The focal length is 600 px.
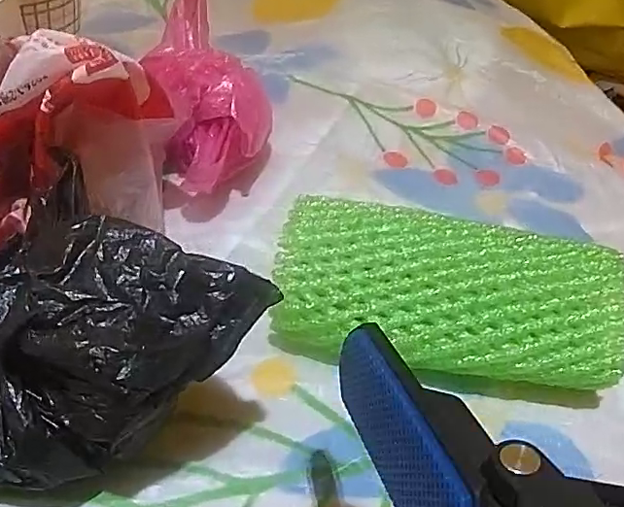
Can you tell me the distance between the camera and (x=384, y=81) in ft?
1.077

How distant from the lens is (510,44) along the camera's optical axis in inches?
14.64

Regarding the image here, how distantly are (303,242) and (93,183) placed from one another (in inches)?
2.83

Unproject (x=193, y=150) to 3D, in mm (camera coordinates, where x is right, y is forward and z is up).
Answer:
(-46, 228, 40)

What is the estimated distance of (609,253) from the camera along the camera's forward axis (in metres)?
0.192

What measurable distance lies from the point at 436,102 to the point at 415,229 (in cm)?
14.2

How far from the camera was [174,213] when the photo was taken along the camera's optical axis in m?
0.233

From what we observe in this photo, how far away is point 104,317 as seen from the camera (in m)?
0.120

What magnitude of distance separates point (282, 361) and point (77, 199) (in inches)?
3.20

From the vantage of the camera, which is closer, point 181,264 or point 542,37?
point 181,264

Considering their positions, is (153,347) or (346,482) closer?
(153,347)

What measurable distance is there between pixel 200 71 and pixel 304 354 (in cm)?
12.0

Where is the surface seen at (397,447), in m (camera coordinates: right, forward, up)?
(0.016, 0.098, -0.032)

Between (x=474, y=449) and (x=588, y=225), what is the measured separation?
20.7 cm

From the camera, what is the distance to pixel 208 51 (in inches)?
9.49

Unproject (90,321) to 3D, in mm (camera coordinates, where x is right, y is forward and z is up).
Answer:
(-45, 118, -15)

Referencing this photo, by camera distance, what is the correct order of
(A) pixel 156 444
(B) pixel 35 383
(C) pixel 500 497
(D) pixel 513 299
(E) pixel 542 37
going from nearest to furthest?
(C) pixel 500 497
(B) pixel 35 383
(A) pixel 156 444
(D) pixel 513 299
(E) pixel 542 37

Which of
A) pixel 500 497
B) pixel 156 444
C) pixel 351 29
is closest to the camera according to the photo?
pixel 500 497

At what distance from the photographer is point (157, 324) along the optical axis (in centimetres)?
12.2

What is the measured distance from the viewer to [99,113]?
17.4 centimetres

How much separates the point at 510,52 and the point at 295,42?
0.142 metres

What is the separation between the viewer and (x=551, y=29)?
0.527 meters

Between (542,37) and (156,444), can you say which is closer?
(156,444)
